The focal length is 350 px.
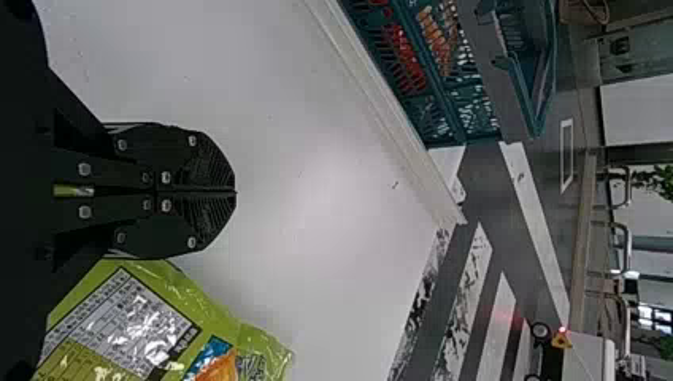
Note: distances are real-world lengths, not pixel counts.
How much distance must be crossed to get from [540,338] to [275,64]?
14.363ft

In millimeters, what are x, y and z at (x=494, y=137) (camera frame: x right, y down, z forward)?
(195, -66, 439)

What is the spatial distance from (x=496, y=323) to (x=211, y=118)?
128.14 inches

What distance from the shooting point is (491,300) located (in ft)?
9.38

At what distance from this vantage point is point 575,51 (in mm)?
6223

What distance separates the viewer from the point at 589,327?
20.904 feet

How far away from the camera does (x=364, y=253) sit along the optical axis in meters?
0.42

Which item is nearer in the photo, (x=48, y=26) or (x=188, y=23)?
(x=48, y=26)

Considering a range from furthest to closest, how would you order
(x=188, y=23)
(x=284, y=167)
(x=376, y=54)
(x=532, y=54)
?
(x=532, y=54), (x=376, y=54), (x=284, y=167), (x=188, y=23)

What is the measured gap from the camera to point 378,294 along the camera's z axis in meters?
0.43

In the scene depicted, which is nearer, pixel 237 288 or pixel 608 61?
pixel 237 288

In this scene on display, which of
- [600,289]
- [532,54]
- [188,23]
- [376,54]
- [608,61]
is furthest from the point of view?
[608,61]

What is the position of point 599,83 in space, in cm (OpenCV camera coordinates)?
(566.6, -233.0, 752.2)

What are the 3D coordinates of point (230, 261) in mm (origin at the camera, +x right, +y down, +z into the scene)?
(-92, 60, 286)

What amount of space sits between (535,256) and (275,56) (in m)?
4.41

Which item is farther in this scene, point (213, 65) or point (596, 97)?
point (596, 97)

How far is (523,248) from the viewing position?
3.57 meters

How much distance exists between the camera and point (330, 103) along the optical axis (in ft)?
1.23

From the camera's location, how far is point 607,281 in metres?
6.20

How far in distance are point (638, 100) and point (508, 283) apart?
686.0cm

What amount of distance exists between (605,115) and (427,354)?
840.0 cm

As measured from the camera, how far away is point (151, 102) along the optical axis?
24.1 cm

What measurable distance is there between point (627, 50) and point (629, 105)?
4.027 ft
